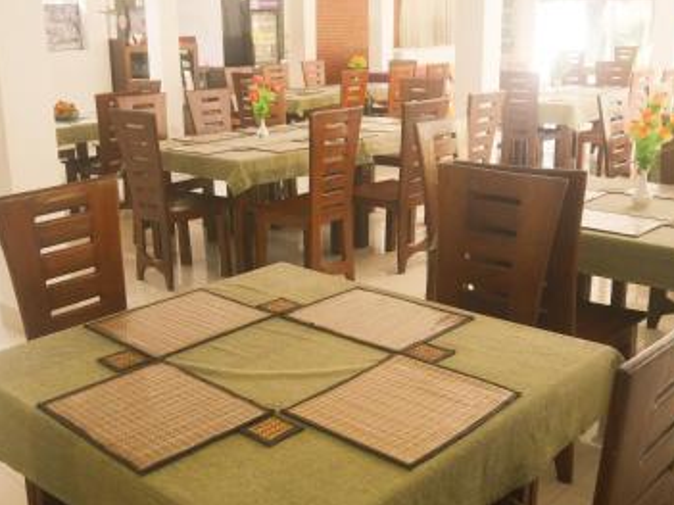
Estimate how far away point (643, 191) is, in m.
2.924
